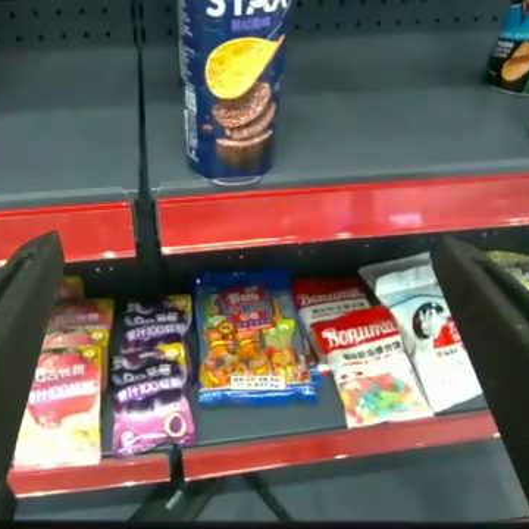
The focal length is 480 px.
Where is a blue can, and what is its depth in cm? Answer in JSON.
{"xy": [231, 28], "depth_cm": 26.8}
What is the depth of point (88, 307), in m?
0.759
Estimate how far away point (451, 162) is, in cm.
35.4
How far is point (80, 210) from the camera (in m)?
0.330
